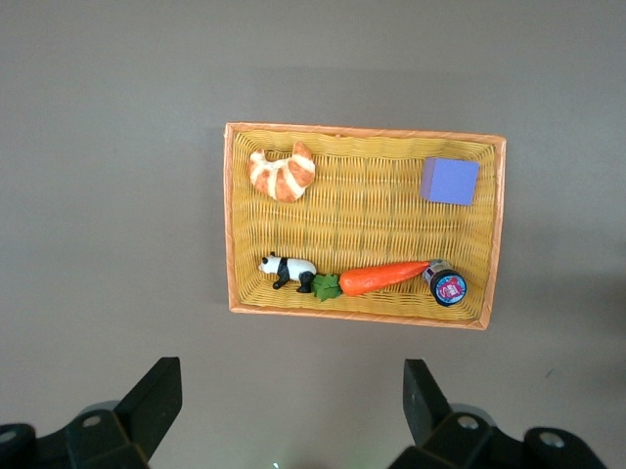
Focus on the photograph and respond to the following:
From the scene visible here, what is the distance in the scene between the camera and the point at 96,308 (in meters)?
0.665

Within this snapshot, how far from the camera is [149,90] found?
597 mm

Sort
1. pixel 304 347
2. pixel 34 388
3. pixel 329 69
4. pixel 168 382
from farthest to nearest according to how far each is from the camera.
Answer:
1. pixel 34 388
2. pixel 304 347
3. pixel 329 69
4. pixel 168 382

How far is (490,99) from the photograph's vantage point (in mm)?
570

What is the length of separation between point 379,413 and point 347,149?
459 mm

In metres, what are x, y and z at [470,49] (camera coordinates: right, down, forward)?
(0.231, -0.283, 0.560)

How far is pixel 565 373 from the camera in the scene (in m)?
0.636

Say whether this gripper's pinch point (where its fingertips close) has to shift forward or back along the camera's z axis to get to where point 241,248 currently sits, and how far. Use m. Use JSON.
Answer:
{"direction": "forward", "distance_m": 0.429}

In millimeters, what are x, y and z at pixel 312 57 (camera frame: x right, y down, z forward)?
(-6, -277, 575)

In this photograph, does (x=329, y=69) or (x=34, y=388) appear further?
(x=34, y=388)

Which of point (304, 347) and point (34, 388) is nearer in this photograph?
point (304, 347)

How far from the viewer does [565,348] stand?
629mm

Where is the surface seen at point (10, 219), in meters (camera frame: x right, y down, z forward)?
(-0.526, -0.033, 0.647)

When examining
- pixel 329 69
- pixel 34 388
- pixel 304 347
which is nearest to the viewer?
pixel 329 69

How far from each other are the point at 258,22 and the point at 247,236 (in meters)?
0.328

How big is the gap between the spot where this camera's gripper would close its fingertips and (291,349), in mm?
511

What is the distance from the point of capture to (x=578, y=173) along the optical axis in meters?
0.581

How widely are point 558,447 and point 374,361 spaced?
584mm

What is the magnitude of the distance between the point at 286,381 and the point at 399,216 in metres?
0.349

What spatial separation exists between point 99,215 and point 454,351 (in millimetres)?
644

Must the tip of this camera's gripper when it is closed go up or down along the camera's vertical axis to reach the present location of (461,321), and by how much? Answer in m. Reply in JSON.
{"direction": "down", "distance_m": 0.063}

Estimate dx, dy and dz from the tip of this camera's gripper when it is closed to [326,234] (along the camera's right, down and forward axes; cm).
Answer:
(2.7, -7.0, 45.2)

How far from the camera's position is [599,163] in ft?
1.893

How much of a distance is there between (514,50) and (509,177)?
0.187 metres

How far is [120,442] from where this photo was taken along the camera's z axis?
93mm

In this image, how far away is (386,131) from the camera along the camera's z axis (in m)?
0.528

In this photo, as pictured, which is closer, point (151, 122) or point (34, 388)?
point (151, 122)
